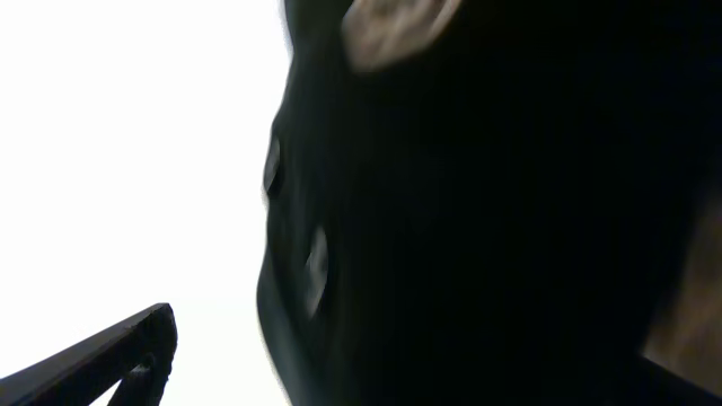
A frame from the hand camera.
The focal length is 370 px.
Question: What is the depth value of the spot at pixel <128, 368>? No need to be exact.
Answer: By my estimate, the spot at pixel <128, 368> is 0.08 meters from the camera.

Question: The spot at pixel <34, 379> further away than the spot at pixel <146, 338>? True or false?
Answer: False.

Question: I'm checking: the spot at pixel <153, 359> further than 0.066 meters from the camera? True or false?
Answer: True.

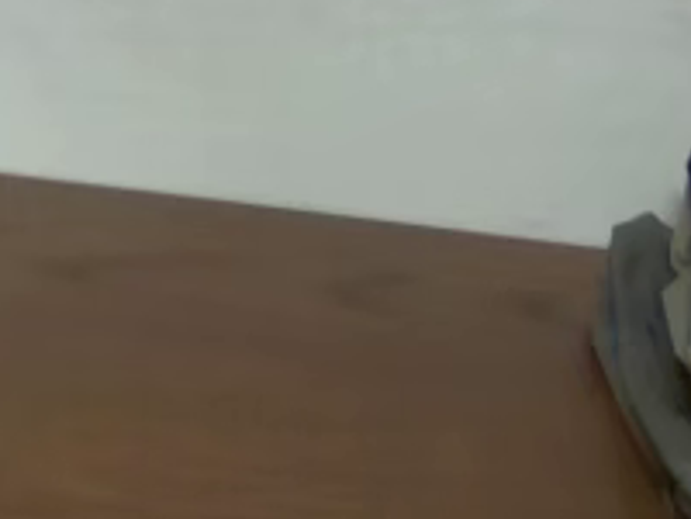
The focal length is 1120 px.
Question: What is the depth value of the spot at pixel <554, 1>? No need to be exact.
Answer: By my estimate, the spot at pixel <554, 1> is 0.57 meters from the camera.

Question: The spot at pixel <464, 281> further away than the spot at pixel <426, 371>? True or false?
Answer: True.

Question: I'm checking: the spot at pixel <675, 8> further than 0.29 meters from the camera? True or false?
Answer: True.

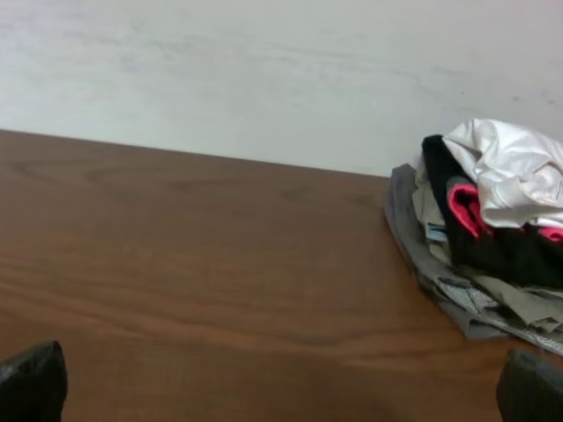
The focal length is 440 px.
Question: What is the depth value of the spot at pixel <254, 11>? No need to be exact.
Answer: By my estimate, the spot at pixel <254, 11> is 0.53 meters from the camera.

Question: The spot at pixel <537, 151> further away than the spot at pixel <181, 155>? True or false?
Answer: False.

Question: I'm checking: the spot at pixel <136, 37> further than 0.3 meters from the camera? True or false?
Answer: True.

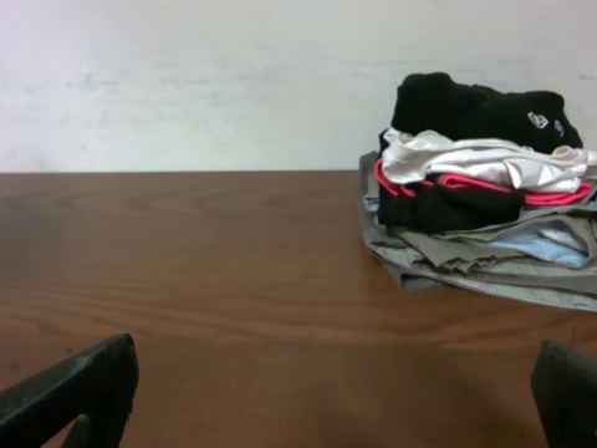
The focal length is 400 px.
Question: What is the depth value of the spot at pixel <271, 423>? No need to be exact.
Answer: By my estimate, the spot at pixel <271, 423> is 0.27 meters from the camera.

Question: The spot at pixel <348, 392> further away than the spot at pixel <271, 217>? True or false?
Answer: False.

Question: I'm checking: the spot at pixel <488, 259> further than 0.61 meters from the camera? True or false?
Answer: False.

